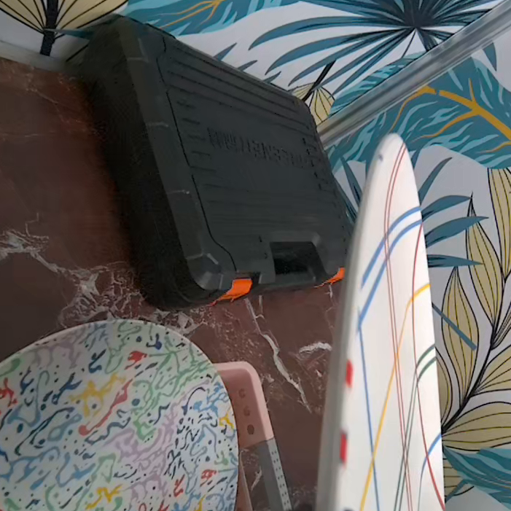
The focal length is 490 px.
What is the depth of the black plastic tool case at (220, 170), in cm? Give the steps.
Real span ≈ 27.1 cm
Endpoints: (185, 45), (255, 291)
Span in the image = √((255 - 185)² + (291 - 45)²) = 256 px
Distance from the camera = focal length × real span / span in the image = 490 × 27.1 / 256 = 51.9 cm
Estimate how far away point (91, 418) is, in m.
0.305
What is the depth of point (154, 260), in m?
0.454
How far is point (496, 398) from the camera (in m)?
0.818
